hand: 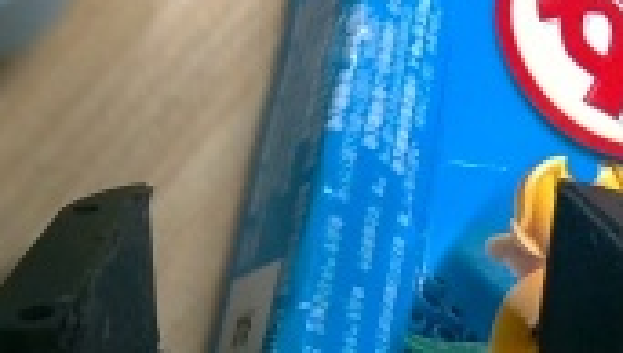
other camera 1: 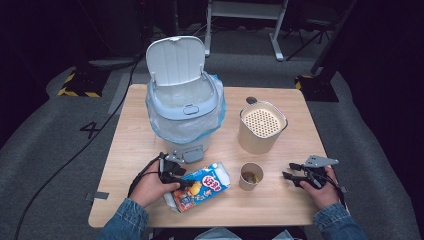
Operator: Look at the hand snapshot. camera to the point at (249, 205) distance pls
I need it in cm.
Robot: 11.7 cm.
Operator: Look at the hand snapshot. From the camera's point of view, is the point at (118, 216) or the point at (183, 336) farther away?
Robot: The point at (183, 336).
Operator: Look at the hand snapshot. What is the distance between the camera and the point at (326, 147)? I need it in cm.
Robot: 10.3 cm.
